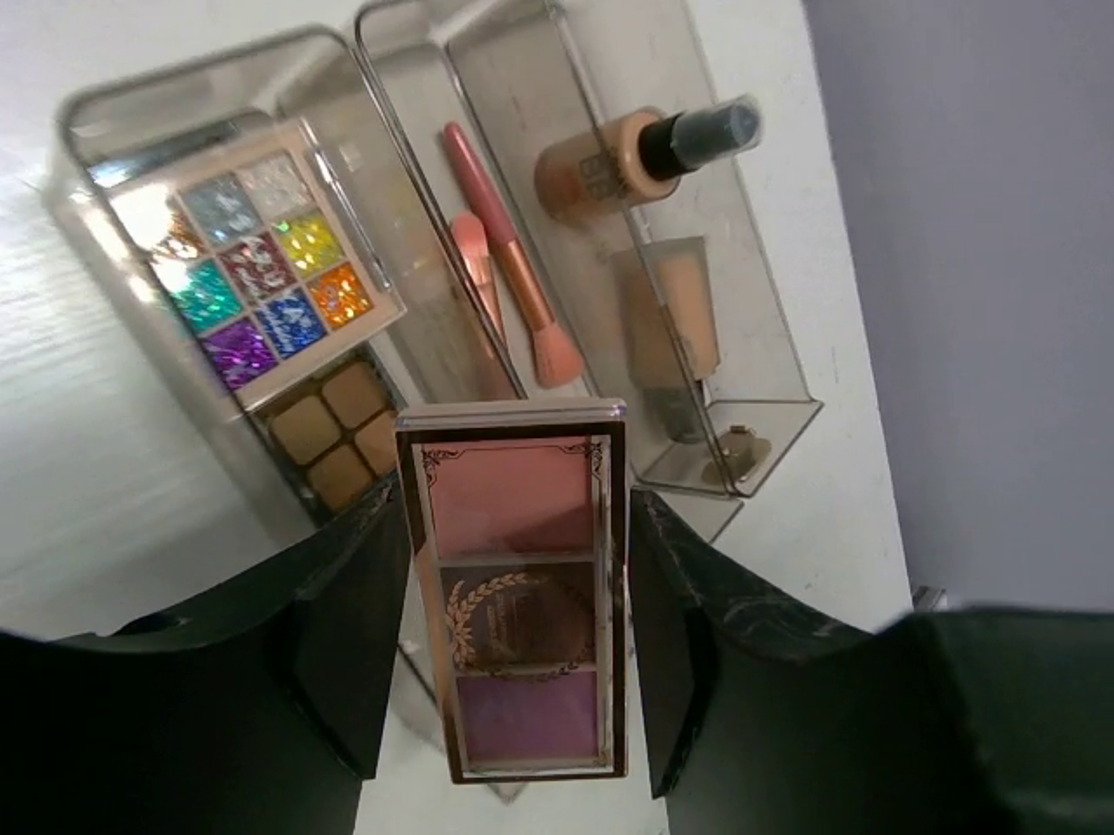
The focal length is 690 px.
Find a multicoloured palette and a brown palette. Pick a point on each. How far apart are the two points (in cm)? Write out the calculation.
Multicoloured palette: pixel (263, 261), depth ≈ 20.8 cm
Brown palette: pixel (340, 409), depth ≈ 23.9 cm
Offset across the image ≈ 4.7 cm
Depth offset = 23.9 - 20.8 = 3.1 cm
Straight-line distance = √(offset across the image² + depth offset²) = √(4.7² + 3.1²) = 5.6 cm
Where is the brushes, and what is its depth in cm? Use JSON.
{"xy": [507, 261], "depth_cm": 28.5}
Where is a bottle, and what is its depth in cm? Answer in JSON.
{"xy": [618, 160], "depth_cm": 27.0}
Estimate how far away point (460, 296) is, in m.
0.22
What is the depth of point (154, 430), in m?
0.21
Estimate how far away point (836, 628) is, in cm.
7.3
